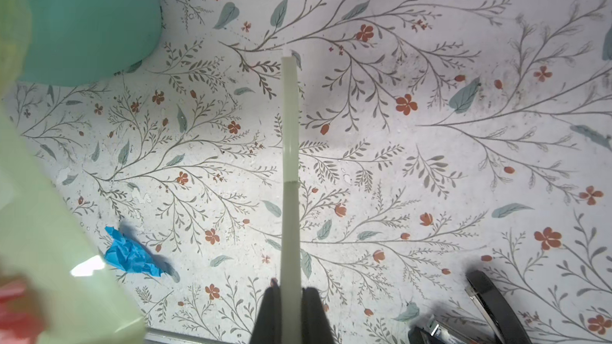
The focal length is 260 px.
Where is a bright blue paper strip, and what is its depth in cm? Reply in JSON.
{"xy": [125, 256], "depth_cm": 32.8}
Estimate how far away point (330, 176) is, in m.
0.267
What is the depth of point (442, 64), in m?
0.236
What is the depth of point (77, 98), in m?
0.342
